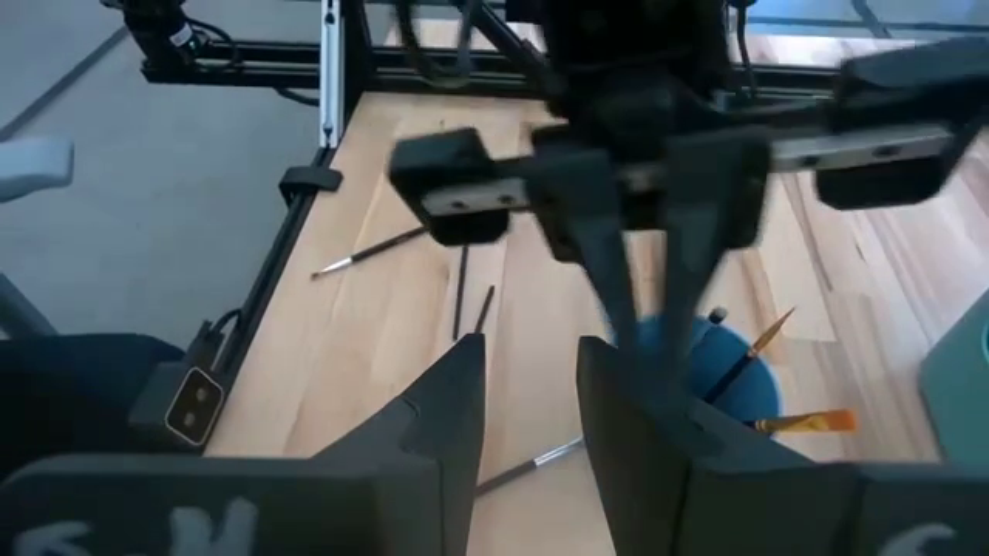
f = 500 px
What's the planar correction from the current tool axis to the blue cup seen at (750, 399)? Answer: 12.5 cm right, then 9.4 cm down
For this image, determine the depth of the blue cup seen at (750, 399). Answer: 26.0 cm
